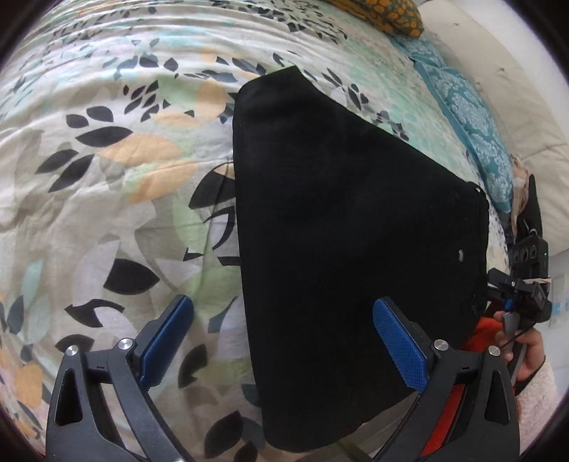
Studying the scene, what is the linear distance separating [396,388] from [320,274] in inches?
4.30

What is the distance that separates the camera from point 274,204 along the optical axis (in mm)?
118

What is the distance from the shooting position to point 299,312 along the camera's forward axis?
0.357ft

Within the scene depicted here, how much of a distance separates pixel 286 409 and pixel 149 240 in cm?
12.3

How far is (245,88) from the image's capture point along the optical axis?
0.14 metres

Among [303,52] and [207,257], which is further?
[303,52]

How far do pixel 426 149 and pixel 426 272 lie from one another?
300 millimetres

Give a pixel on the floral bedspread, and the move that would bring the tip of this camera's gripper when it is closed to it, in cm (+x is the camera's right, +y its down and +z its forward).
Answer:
[107, 160], offset (-11.4, -8.4, -2.7)

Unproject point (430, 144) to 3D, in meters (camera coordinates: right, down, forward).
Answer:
(0.293, -0.179, 0.334)

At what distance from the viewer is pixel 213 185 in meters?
0.13

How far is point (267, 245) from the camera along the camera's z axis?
11.4 centimetres

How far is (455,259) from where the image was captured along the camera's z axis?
151 millimetres

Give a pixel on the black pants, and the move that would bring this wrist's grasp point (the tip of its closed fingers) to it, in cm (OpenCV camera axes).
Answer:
(341,249), offset (3.4, -2.7, -0.9)

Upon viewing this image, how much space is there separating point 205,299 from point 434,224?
0.579ft

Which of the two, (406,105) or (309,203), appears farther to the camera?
(406,105)

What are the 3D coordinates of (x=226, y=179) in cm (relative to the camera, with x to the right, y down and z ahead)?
(-3.5, -3.6, 13.5)

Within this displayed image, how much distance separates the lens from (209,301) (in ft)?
0.37

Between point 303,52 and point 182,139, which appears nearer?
point 182,139

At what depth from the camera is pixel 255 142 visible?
0.13 metres
